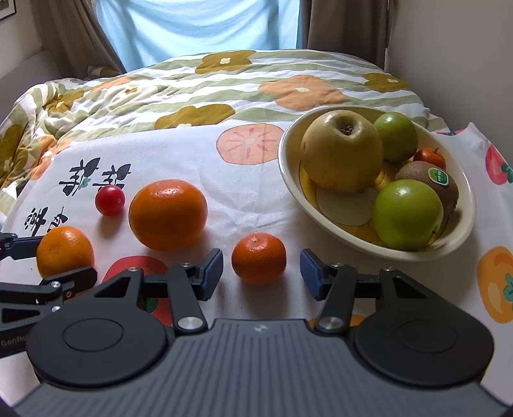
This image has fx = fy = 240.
Query: Not the length, the width: how wide is the small tangerine (mm)?
Result: Around 34 mm, I'd say.
Query: What's the camera's distance to the cream bowl (mm)?
Result: The cream bowl sits about 148 mm away.
Query: Which is the far one, the yellow pear or the flowered quilt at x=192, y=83?
Result: The more distant is the flowered quilt.
Query: Quick one: depth of the red cherry tomato (mm)?
Result: Roughly 195 mm from the viewpoint.
Query: Can you tell how far the small tangerine is from the camera (mm)?
Result: It's about 134 mm away.
